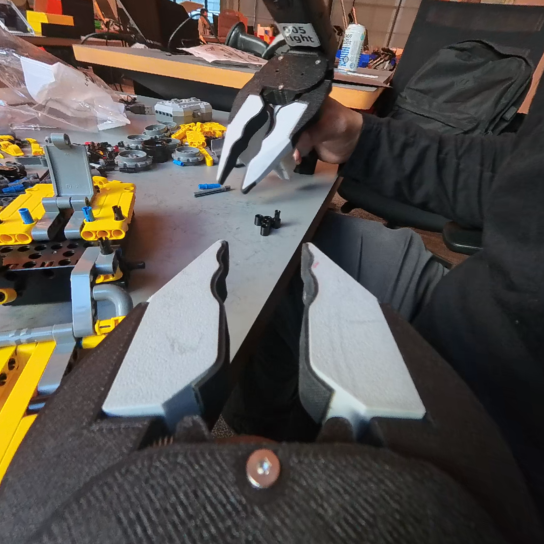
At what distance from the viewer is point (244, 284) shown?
19.2 cm

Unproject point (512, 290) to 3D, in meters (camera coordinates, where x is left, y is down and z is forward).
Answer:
(-0.143, 0.011, 0.170)

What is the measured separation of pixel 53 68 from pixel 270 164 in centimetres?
35.4

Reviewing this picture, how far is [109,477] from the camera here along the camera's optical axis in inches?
1.89

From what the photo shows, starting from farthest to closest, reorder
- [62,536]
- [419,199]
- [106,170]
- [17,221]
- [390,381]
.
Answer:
1. [419,199]
2. [106,170]
3. [17,221]
4. [390,381]
5. [62,536]

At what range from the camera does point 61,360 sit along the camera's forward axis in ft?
0.391

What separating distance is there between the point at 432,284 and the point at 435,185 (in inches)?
4.92

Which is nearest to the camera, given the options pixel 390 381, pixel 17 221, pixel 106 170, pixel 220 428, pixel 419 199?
pixel 390 381

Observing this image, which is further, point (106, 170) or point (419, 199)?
point (419, 199)

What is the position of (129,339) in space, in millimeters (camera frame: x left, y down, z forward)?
(40, 19, 79)

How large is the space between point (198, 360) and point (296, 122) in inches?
10.02

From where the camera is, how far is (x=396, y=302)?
0.292 metres

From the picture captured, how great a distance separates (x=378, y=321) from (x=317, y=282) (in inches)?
0.98

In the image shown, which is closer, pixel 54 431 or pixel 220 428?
pixel 54 431

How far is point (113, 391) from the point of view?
0.216 ft

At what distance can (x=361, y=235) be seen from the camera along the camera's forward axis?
14.07 inches

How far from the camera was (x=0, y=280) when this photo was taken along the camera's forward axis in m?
0.143

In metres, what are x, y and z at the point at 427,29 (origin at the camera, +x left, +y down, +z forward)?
(-0.587, -0.913, 1.072)

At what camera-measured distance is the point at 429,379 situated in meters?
0.070

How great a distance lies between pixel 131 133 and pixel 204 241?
13.22 inches

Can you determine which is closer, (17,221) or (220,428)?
(17,221)

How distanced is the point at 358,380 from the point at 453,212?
1.229 feet

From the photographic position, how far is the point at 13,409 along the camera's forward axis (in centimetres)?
10.0
